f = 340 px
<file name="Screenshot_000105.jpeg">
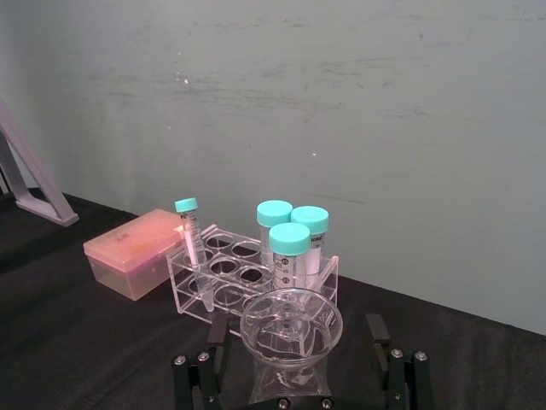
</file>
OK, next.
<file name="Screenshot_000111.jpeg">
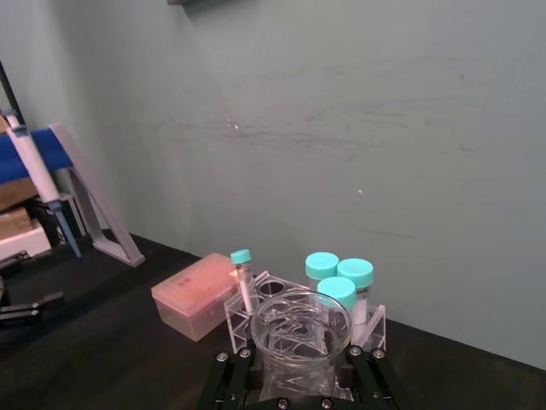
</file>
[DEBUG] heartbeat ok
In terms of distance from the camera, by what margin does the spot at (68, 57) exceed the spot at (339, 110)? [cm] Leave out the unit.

56.1

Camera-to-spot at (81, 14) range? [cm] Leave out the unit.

106.6

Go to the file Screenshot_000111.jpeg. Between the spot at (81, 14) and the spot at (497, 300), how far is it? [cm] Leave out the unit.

136.8

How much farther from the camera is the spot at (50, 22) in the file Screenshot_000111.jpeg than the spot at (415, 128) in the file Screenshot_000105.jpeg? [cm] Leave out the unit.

64.5

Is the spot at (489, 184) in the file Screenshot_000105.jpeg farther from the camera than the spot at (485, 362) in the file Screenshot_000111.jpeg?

Yes

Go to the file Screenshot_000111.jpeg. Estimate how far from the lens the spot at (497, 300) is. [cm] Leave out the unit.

60.4

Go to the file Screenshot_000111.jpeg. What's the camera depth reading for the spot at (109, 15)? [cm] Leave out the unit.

98.4

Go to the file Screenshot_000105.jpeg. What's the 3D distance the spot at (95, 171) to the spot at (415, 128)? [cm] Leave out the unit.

100.6

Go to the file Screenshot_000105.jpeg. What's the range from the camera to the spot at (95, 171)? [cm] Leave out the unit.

112.5

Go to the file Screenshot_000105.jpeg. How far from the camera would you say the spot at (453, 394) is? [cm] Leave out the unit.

27.7

